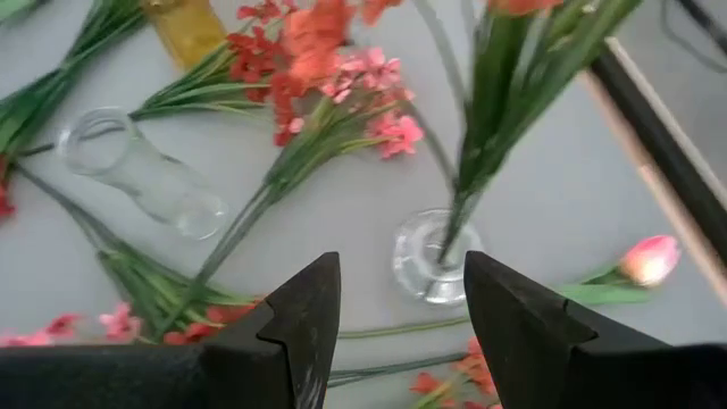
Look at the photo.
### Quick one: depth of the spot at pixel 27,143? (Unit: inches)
~15 in.

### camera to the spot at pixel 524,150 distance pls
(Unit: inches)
~14 in.

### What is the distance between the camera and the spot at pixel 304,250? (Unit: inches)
~13 in.

